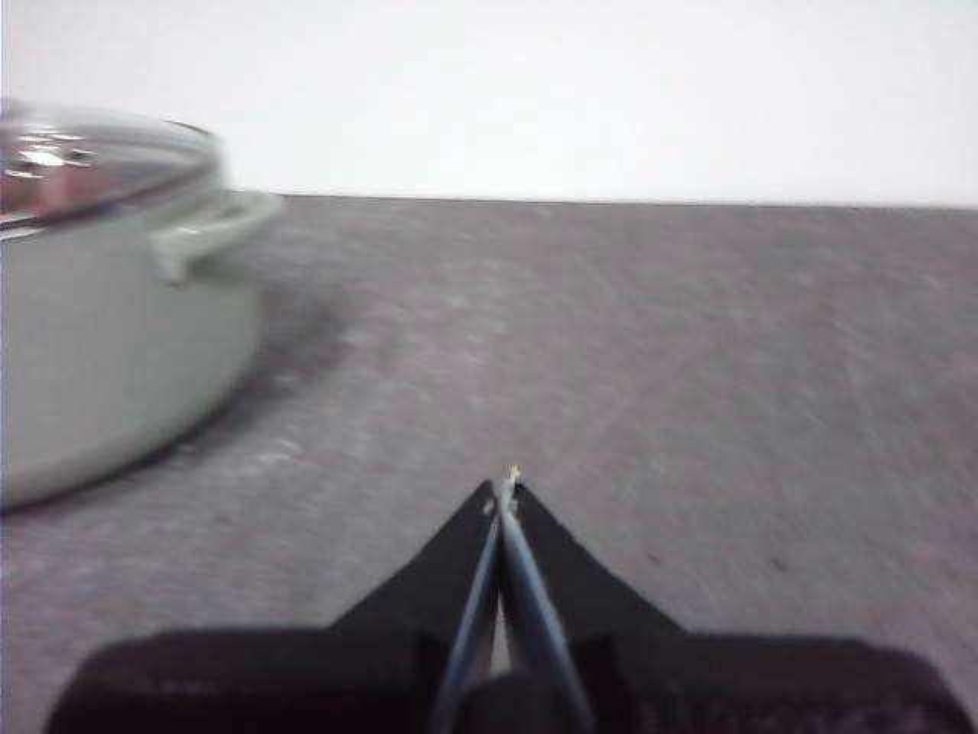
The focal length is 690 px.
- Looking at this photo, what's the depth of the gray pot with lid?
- 30.6 centimetres
